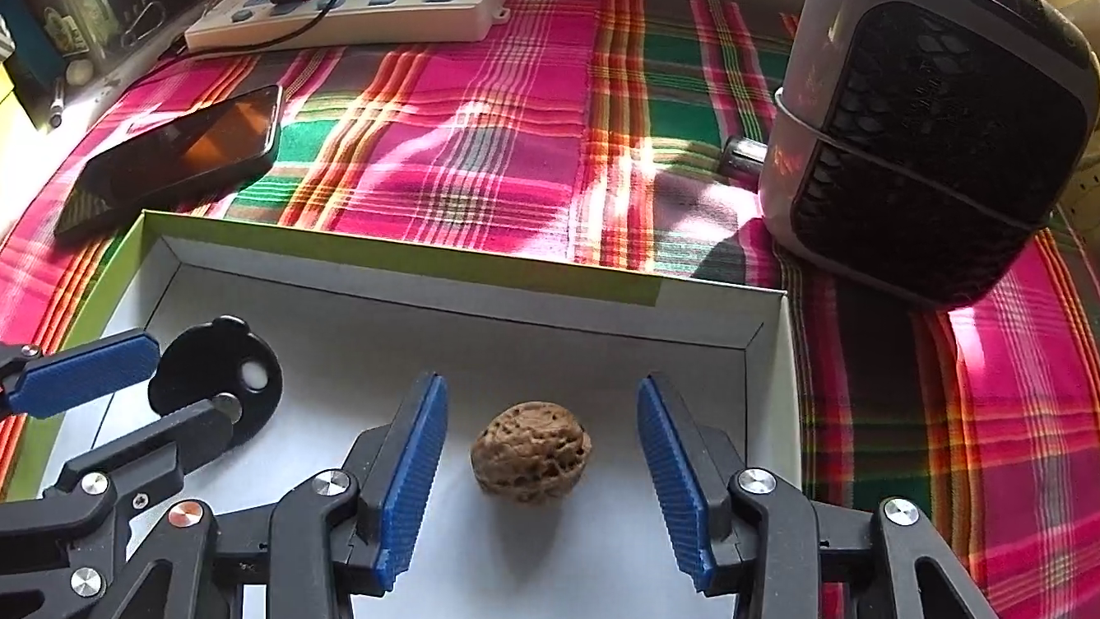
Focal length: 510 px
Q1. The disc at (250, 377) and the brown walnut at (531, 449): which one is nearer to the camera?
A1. The closer one is the brown walnut.

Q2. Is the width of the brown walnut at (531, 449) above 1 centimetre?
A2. yes

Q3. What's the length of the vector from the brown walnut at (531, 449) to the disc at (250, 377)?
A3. Roughly 0.094 metres.

